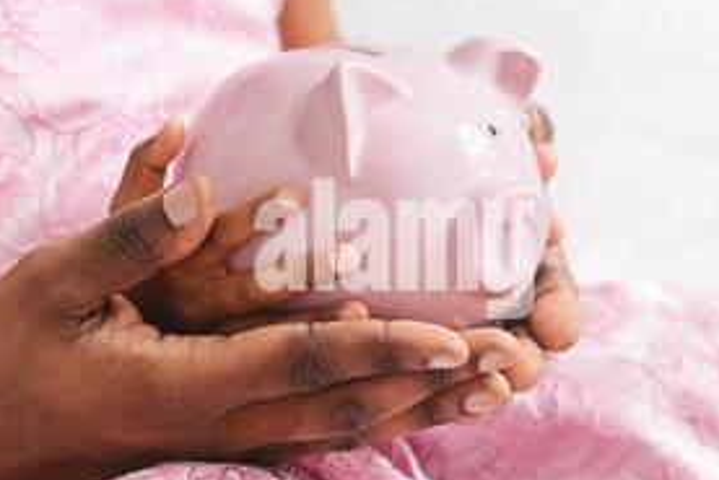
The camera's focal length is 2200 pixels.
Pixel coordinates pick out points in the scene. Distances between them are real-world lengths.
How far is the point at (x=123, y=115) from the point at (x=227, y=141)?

around 18.0 cm

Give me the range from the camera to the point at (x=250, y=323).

around 78.0 cm

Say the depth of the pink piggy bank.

around 74.5 cm

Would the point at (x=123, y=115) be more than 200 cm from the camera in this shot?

no

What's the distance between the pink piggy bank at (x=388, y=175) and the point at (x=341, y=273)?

around 3.7 cm

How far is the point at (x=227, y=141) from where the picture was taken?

around 76.3 cm

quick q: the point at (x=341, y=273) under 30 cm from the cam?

no

